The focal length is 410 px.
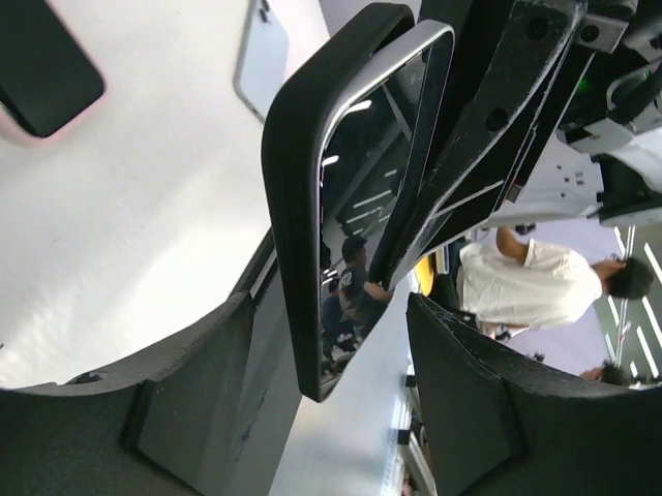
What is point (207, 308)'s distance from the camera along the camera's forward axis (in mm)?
344

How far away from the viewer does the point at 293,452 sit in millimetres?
439

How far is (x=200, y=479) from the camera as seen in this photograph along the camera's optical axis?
0.283 ft

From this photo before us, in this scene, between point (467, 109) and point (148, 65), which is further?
point (148, 65)

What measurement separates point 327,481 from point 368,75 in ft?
1.722

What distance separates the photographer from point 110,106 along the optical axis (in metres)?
0.273

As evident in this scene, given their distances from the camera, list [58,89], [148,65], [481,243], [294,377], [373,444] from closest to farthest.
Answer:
[58,89]
[148,65]
[294,377]
[373,444]
[481,243]

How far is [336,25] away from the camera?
0.685m

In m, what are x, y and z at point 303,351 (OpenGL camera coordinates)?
(-0.010, -0.034, -0.140)

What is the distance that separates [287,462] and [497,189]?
1.196 feet

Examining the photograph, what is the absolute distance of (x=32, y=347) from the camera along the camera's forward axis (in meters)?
0.216

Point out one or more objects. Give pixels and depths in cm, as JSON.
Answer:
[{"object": "phone case", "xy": [281, 207], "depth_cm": 9.4}]

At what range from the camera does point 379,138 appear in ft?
0.376

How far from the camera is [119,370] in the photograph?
78mm

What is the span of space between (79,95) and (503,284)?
6.662 feet

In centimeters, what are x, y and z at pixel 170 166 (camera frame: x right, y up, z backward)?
(-12.9, 6.9, -31.9)

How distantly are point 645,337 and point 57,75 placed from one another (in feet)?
15.291

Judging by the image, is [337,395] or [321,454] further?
[337,395]
